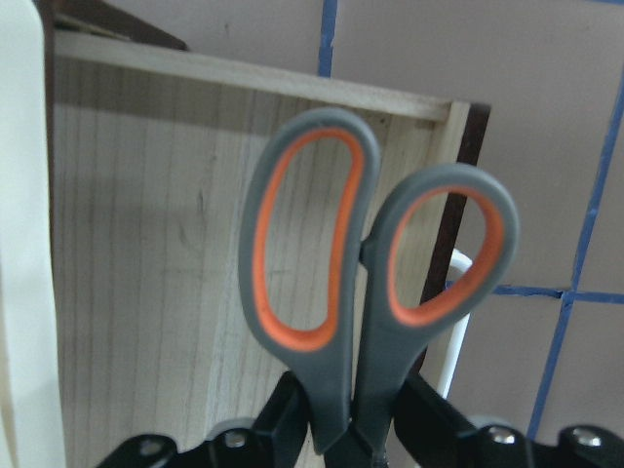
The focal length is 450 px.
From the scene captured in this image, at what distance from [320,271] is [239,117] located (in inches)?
3.72

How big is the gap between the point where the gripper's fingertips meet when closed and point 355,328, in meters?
0.025

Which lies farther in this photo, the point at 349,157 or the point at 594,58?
the point at 594,58

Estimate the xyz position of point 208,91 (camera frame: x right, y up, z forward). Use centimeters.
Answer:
(-5.2, 7.0, 22.0)

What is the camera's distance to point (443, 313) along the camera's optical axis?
138 mm

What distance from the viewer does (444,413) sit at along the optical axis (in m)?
0.123

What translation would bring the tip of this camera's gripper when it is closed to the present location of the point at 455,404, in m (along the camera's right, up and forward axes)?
(0.123, -0.104, 0.274)

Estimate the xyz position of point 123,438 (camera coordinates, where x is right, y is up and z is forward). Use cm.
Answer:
(-11.8, -12.5, 27.9)

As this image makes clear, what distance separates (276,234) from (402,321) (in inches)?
4.91

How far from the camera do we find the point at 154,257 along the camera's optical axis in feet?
0.806

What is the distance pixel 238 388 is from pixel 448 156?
184 millimetres

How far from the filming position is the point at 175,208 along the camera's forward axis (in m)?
0.239

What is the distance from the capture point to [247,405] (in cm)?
27.9

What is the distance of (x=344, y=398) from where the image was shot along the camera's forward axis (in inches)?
5.62

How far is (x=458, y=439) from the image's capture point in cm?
10.9

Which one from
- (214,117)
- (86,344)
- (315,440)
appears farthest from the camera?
(86,344)

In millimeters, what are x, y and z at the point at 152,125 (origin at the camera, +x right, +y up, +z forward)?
(-80, 55, 223)

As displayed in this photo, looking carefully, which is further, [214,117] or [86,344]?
[86,344]

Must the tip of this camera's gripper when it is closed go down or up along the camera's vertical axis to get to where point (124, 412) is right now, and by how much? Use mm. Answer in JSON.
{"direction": "down", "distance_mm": 50}

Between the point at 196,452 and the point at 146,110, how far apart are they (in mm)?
169

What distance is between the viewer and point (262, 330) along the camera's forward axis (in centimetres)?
14.0

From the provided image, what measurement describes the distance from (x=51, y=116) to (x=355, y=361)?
0.131 metres

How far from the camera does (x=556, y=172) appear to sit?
1.222 feet

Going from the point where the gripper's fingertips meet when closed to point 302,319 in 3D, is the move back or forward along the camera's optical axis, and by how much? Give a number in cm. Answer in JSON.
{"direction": "forward", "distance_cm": 10.5}

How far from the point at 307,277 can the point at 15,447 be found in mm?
152

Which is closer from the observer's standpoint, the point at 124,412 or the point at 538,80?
the point at 124,412

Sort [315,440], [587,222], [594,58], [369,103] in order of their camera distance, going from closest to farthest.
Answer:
[315,440] < [369,103] < [594,58] < [587,222]
